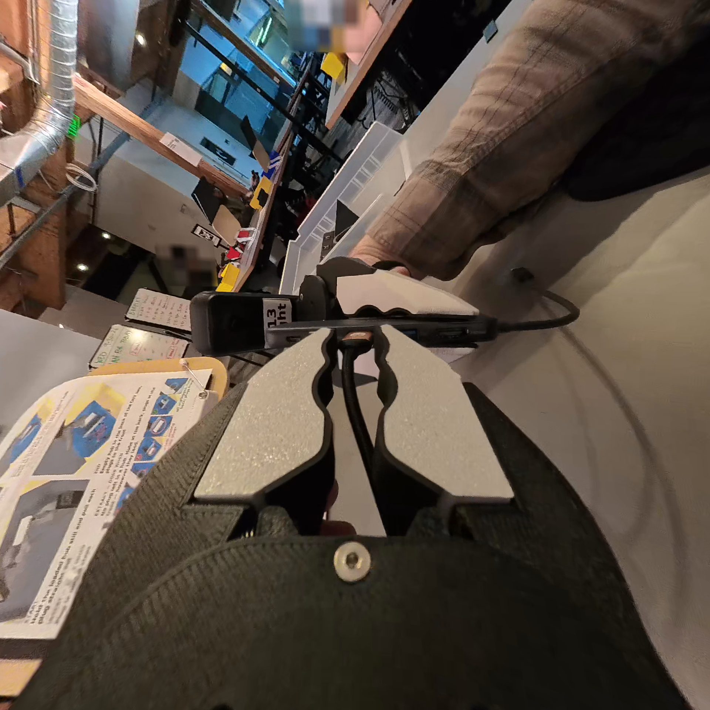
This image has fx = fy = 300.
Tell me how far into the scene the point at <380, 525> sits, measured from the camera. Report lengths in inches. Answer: Depth: 12.1 in.
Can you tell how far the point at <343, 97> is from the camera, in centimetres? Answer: Its depth is about 141.3 cm.
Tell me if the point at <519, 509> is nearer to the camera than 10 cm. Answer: yes
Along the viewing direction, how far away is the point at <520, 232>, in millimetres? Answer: I'd estimate 300 mm.
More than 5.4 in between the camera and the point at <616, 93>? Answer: yes
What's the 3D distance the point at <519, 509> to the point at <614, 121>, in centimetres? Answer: My estimate is 33.8 cm.
